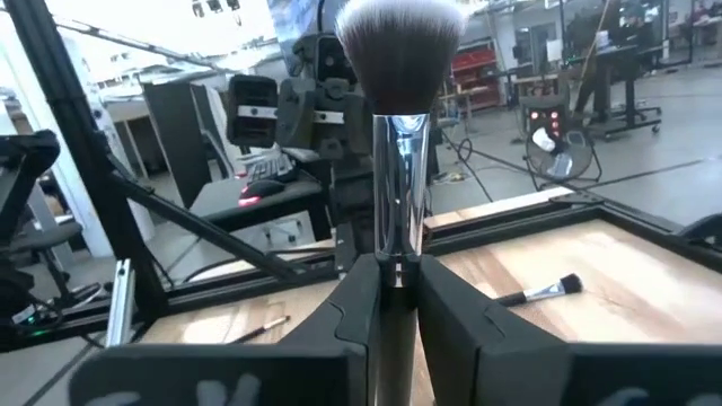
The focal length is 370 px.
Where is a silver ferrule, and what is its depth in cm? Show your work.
Position in the image: (399, 130)
Edges: (401, 115), (401, 259)
Apparent size = 259 − 115 = 144 px
Physical size ≈ 3.7 cm
Distance = focal length × physical size / apparent size = 370 × 3.7 / 144 = 9.5 cm
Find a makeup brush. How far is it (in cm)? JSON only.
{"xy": [568, 287], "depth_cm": 41.6}
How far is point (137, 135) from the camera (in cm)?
433.7
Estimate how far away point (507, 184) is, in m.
3.122
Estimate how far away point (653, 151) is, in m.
3.316
